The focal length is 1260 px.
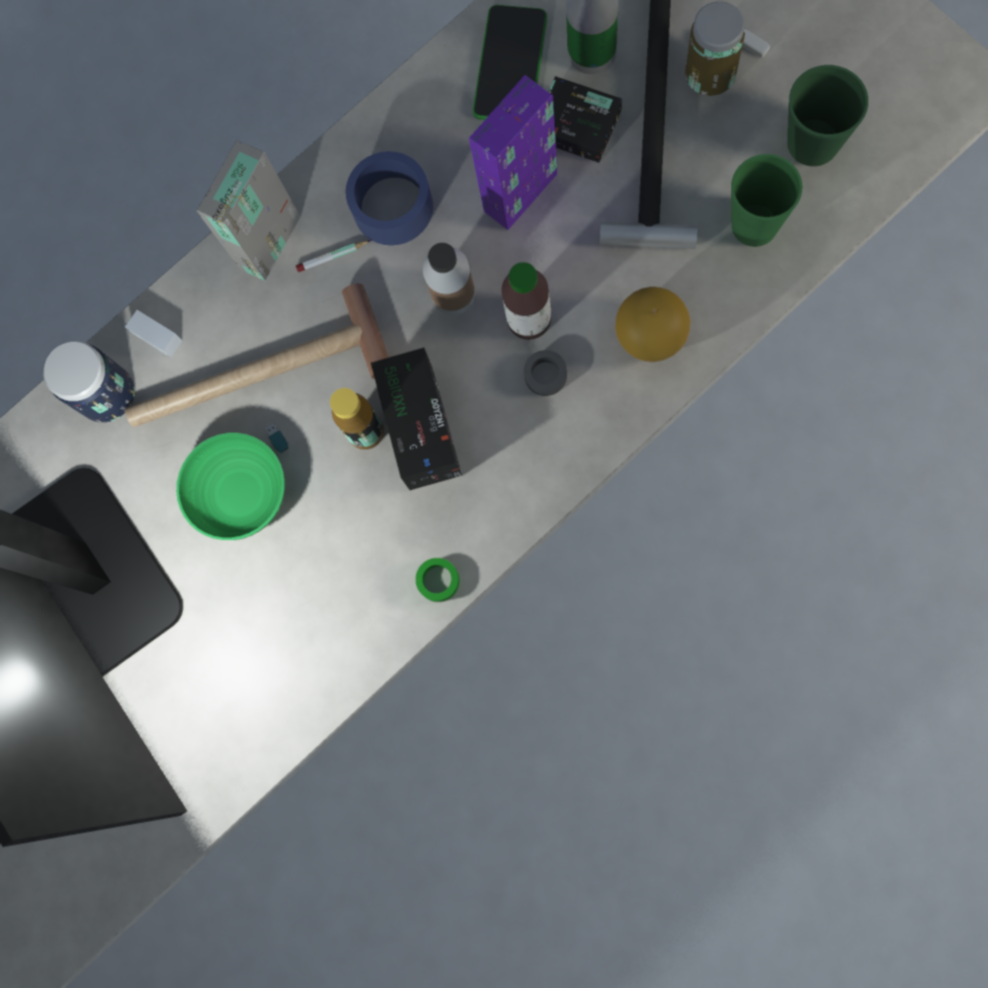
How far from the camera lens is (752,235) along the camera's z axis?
1.409 meters

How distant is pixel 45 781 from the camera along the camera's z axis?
0.975 metres

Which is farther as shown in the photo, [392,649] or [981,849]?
[981,849]

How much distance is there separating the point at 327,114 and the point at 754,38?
1.194m

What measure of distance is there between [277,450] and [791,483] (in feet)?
3.734

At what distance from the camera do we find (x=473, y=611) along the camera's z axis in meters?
2.262

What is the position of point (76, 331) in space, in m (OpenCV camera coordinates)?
(-0.806, -0.314, 2.427)

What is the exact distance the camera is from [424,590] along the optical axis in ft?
4.532

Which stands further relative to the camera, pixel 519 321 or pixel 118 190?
pixel 118 190

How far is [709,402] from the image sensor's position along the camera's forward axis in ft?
7.557

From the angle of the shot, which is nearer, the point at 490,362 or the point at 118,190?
the point at 490,362

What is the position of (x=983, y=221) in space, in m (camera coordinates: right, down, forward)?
(0.908, -0.505, 2.330)

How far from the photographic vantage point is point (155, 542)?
56.50 inches

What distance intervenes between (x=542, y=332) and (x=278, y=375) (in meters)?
0.312

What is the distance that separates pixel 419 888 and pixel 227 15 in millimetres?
1737

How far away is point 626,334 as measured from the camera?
4.516 feet

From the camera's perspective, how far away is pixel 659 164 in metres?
1.454
